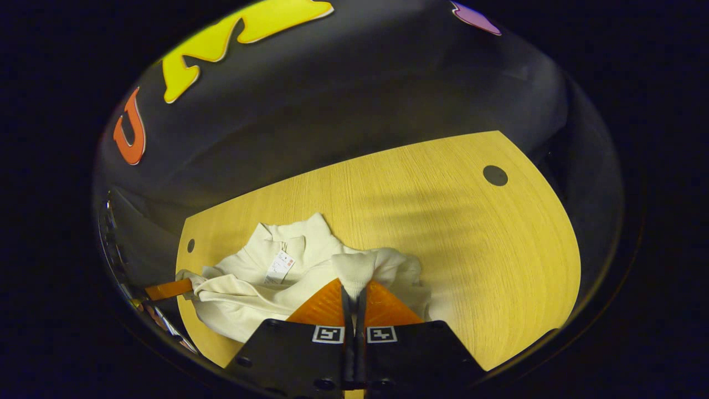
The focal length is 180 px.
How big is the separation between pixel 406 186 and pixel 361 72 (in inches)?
9.73

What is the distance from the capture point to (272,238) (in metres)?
0.31

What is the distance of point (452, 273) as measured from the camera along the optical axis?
0.699 ft

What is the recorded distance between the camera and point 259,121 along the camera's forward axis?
0.26 metres

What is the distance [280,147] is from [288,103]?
0.359 ft

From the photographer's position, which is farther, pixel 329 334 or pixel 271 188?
pixel 271 188

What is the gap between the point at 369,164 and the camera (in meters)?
0.38

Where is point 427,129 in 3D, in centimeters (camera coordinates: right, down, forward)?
(15.8, -18.8, 34.0)

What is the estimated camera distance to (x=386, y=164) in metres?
0.36

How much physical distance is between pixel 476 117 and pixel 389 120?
0.23 meters

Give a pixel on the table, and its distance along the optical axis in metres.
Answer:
(471, 249), 0.224 metres

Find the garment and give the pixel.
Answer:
[249,288]

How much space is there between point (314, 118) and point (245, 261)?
13.54 inches

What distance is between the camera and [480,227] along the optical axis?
9.36 inches

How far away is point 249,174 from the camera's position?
1.200 feet

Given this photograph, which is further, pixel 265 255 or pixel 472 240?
pixel 265 255

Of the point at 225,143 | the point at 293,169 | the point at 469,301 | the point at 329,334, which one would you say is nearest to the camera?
the point at 329,334

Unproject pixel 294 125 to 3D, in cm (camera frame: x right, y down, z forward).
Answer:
(-11.5, -16.7, 28.8)

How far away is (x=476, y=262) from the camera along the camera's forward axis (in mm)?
209
